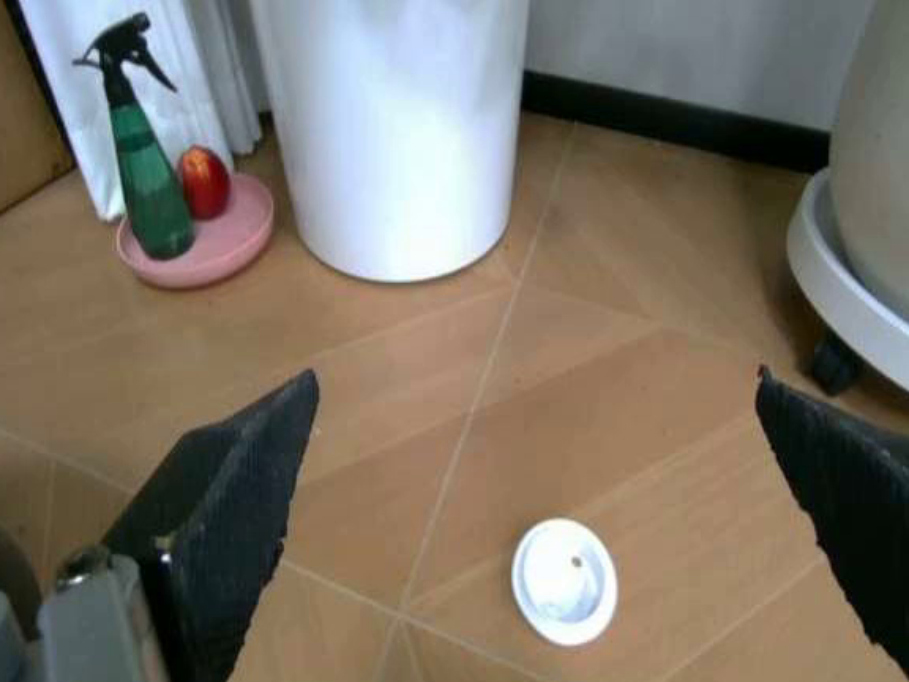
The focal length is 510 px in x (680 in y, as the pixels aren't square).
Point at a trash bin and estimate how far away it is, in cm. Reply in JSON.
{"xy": [396, 92], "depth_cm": 56.8}
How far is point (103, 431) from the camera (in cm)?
56.2
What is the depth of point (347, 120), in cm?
59.3
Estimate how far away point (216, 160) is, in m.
0.745
